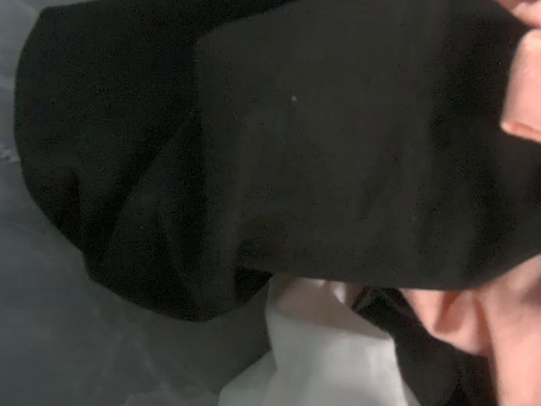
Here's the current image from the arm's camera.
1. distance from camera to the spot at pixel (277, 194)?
about 9.4 centimeters
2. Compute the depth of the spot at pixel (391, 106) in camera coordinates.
about 9.9 centimeters
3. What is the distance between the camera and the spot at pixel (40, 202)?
about 13.3 centimeters
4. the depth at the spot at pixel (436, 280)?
about 10.3 centimeters
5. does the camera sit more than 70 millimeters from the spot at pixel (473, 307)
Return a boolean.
true
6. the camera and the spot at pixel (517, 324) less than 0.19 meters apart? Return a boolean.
true
